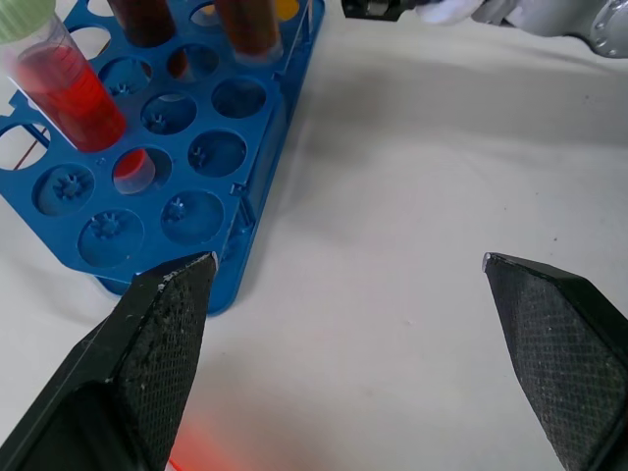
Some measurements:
What's the difference between how far point [341, 295] is and how far point [117, 279] is from the camera? In inches, please. Digits only. Answer: 1.5
What distance separates point [248, 132] from the camera? In inches, please. Digits only. Answer: 7.5
For this photo, is point [243, 456] or point [605, 81] closer to the camera? Answer: point [243, 456]
